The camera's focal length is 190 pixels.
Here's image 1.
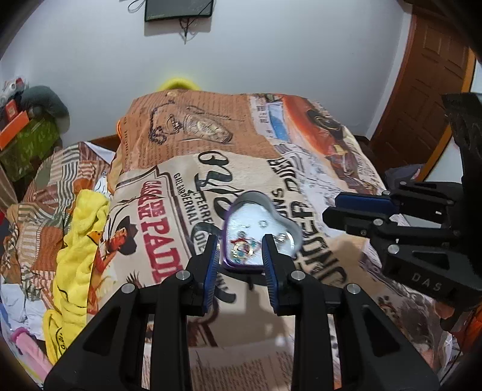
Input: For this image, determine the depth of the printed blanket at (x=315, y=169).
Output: 408 millimeters
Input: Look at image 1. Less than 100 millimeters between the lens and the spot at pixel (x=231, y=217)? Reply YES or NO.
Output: NO
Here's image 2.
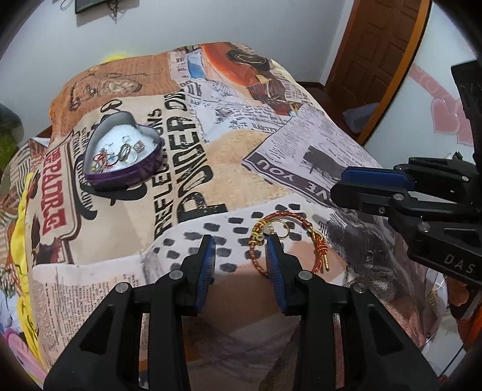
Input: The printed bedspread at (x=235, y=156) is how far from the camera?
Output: 193 millimeters
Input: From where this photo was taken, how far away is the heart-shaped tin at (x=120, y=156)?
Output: 176 millimeters
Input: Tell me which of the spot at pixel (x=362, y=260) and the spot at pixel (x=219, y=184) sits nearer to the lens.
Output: the spot at pixel (x=362, y=260)
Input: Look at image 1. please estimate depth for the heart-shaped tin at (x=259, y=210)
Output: 242 millimeters
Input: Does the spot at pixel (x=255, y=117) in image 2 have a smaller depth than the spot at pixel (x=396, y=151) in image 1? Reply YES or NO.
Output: YES
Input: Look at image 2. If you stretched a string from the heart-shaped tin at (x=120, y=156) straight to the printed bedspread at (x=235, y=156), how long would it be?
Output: 133 millimeters
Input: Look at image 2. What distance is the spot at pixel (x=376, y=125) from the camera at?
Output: 916 millimeters
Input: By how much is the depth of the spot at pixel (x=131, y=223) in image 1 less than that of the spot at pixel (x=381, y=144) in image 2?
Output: 720 millimeters
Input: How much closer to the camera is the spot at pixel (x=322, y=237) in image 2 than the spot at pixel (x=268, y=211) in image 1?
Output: 103 millimeters
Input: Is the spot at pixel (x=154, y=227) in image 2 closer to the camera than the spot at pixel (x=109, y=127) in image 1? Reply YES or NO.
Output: YES
